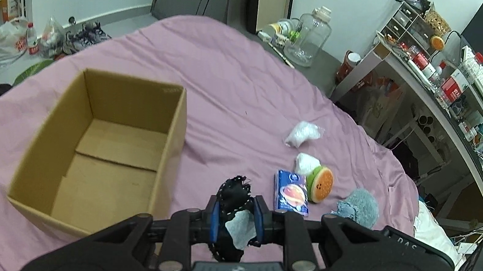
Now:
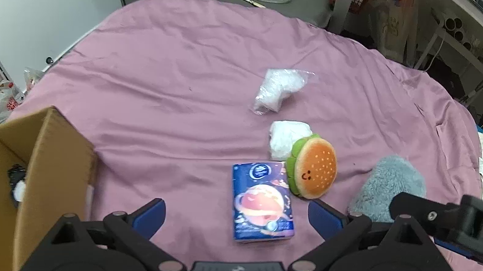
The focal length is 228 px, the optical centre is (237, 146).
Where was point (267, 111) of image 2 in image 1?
[292, 145]
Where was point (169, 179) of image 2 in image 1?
[235, 167]
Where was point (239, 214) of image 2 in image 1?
[282, 197]
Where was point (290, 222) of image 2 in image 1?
[307, 209]
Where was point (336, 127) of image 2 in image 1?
[329, 168]
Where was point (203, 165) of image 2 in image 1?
[257, 164]
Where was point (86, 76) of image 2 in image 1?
[157, 63]
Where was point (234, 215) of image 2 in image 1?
[279, 197]
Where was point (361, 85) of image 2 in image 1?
[348, 147]
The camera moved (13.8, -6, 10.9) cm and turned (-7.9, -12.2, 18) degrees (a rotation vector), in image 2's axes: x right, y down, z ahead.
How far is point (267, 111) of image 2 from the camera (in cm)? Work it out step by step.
Same point in image 1: (292, 145)
Lens distortion: small
With the camera's turn undone = (292, 145) rotated by (7.9, 12.2, -18) degrees = (339, 86)
Parallax in x = 339 - 267 = 72 px
Pixels from centre = 339 - 237 = 102 px
Depth = (focal length * move right - pixels from centre * move ahead) / parallax = (228 * 13.8 - 102 * 10.9) / 72 = (3146.4 - 1111.8) / 72 = 2034.6 / 72 = 28.3 cm
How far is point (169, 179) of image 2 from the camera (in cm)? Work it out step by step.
Same point in image 1: (235, 167)
Lens distortion: small
With the camera's turn undone = (235, 167) rotated by (7.9, 12.2, -18) degrees = (285, 128)
Parallax in x = 285 - 169 = 116 px
Pixels from centre = 285 - 237 = 48 px
Depth = (focal length * move right - pixels from centre * move ahead) / parallax = (228 * 13.8 - 48 * 10.9) / 116 = (3146.4 - 523.2) / 116 = 2623.2 / 116 = 22.6 cm
